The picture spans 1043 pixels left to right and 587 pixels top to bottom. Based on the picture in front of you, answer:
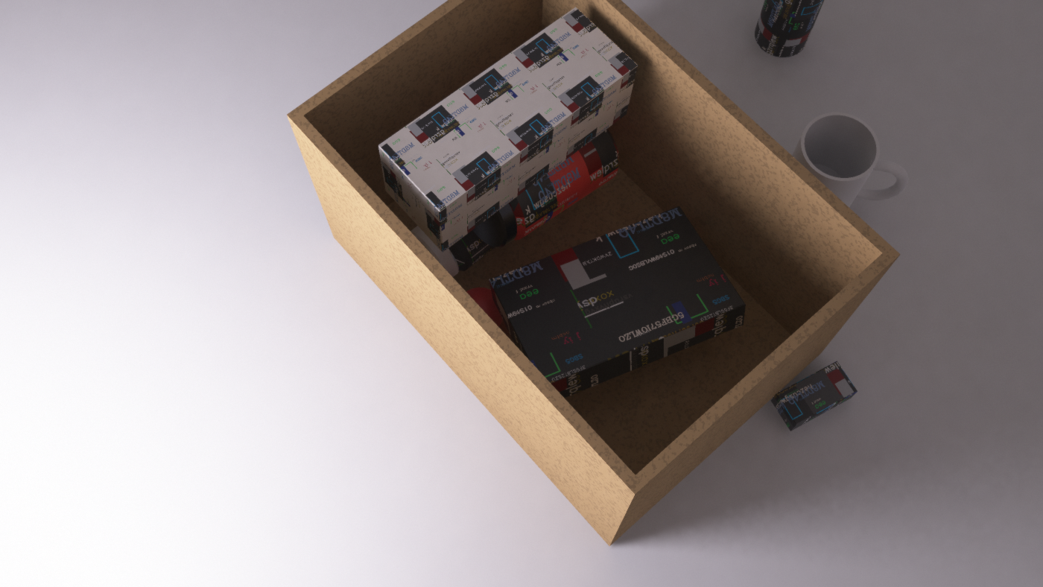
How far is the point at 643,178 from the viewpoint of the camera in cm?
101.3

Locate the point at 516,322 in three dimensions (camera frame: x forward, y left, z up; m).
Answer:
(0.896, 0.004, -0.024)

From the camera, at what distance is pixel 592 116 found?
86.3cm

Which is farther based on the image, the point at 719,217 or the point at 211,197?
the point at 211,197

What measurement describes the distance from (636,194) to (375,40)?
0.31m

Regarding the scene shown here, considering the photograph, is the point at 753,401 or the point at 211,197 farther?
the point at 211,197

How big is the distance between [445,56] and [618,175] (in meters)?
0.23

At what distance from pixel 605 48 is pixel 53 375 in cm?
56.4

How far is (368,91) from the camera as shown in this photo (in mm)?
852

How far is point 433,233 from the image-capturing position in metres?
0.84

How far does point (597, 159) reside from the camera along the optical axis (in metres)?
0.92

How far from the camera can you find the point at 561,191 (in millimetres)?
905

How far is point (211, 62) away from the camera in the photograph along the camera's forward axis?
1.09 m

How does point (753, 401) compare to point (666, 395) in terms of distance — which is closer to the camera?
point (753, 401)

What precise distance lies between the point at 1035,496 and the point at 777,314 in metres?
0.27

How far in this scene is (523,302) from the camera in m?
0.91

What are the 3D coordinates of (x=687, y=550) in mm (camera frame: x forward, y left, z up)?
(910, -139, -216)
